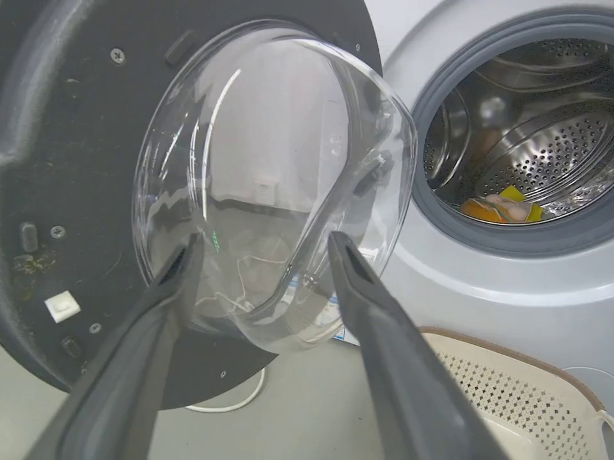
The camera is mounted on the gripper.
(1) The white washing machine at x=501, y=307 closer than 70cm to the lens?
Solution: Yes
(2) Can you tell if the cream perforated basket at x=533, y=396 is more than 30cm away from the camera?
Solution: Yes
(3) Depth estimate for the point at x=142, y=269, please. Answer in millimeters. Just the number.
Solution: 208
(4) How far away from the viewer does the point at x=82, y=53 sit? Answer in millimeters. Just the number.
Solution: 149
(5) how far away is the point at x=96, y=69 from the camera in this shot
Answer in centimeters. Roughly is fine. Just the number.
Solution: 16
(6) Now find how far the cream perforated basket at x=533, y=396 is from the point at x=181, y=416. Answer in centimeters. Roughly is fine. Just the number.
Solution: 64
